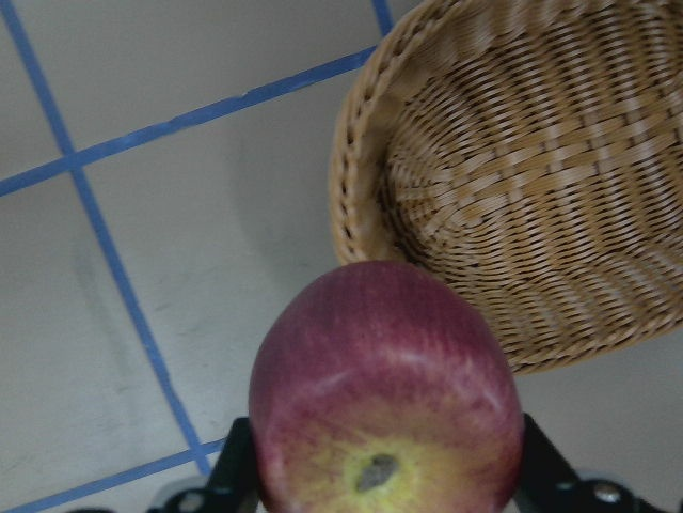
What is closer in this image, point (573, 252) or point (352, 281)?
point (352, 281)

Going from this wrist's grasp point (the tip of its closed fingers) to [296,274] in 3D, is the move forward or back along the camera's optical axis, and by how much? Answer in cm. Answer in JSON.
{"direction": "forward", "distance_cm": 20.6}

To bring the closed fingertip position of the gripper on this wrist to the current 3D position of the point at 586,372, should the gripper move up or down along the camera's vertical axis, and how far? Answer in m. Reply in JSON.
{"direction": "down", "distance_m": 0.034}

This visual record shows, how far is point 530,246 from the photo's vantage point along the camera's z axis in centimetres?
35.9

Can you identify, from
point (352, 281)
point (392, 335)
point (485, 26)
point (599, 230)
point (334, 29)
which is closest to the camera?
point (392, 335)

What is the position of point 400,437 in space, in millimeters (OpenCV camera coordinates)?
(14, 45, 124)

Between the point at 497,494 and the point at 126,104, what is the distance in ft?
1.075

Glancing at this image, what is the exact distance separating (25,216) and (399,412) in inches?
13.21

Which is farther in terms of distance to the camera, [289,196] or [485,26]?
[289,196]

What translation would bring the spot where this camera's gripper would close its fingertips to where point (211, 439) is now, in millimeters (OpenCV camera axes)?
(-115, 86, 228)

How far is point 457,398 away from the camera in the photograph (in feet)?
0.397

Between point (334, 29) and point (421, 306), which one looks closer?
point (421, 306)

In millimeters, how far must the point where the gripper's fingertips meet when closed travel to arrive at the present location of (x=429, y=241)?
218

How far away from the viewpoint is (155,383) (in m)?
0.377

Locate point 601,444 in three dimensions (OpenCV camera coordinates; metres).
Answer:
(0.212, 0.154, 0.408)

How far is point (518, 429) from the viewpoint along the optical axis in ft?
0.414

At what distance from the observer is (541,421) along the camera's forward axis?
40.1 centimetres

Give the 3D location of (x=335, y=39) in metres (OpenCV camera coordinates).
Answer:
(-0.005, -0.148, 0.337)

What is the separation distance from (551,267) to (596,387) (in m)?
0.116

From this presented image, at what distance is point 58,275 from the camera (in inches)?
14.08

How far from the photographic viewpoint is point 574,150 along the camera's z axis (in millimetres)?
350

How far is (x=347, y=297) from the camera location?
13.9 centimetres

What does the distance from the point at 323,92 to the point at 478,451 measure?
277 mm

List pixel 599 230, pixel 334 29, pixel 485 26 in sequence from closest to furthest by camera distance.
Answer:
pixel 485 26 → pixel 334 29 → pixel 599 230

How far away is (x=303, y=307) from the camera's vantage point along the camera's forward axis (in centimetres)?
14.4

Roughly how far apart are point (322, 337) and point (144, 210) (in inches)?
10.52

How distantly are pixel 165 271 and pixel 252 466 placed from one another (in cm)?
25.7
